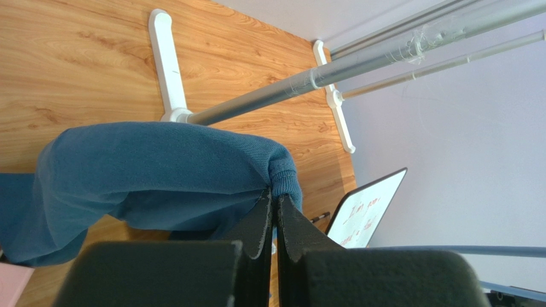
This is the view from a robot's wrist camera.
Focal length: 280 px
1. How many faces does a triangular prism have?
Five faces
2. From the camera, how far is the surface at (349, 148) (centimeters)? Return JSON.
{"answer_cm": 91.7}
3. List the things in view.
Blue cloth, metal poles, white feet, wooden surface, white panel with red marks, black gripper
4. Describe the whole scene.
A black gripper is at a dark teal-blue cloth above a wood-look surface. Metal poles with white feet stand nearby, and a white panel with red marks is next to a pale wall.
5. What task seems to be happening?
The gripper seems to be handling a piece of blue fabric near a metal rack.
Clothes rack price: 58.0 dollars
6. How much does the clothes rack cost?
The clothes rack costs 58.0 dollars.
